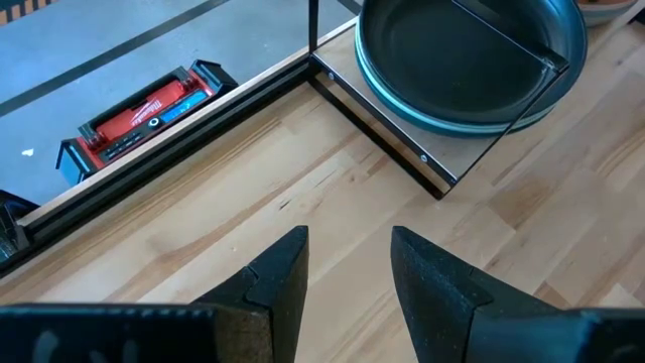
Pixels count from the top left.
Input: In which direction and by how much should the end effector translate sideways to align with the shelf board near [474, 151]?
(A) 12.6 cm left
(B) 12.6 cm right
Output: B
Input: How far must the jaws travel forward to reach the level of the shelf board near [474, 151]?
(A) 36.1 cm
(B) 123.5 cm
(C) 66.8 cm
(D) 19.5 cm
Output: D
